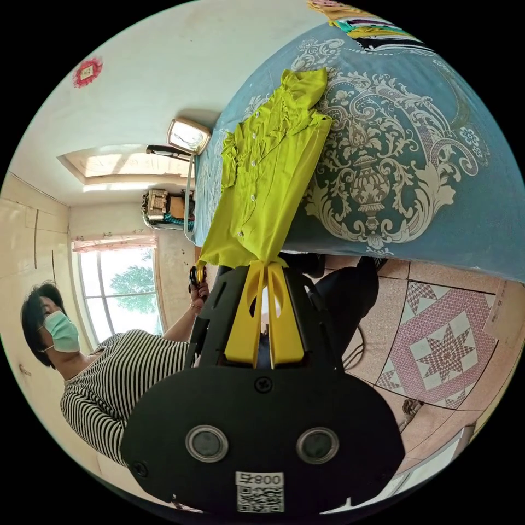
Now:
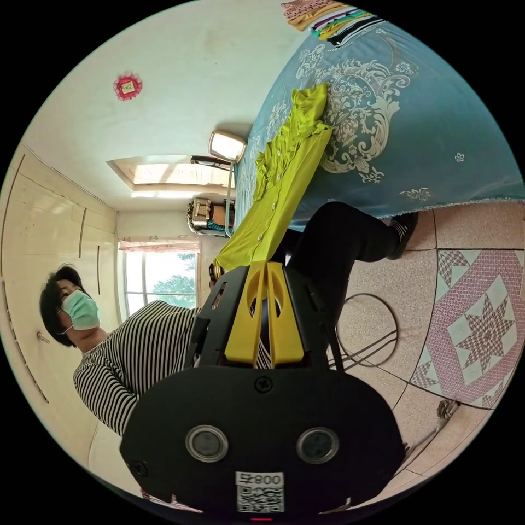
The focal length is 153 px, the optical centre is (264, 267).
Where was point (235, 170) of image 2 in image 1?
[196, 162]
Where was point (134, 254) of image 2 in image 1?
[88, 254]
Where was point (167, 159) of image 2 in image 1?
[121, 149]
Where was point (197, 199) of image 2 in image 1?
[152, 190]
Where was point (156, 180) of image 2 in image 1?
[108, 171]
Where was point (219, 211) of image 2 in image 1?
[176, 202]
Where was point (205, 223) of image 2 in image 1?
[161, 217]
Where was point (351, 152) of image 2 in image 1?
[369, 225]
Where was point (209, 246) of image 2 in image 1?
[167, 241]
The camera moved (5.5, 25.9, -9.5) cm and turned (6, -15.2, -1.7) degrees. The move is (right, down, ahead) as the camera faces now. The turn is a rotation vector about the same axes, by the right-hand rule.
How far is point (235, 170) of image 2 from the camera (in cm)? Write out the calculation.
Same point in image 1: (196, 162)
Lens distortion: too large to triangulate
Depth ≈ 198.3 cm
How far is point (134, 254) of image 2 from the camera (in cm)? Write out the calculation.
Same point in image 1: (88, 254)
Lens distortion: too large to triangulate
Depth ≈ 401.3 cm
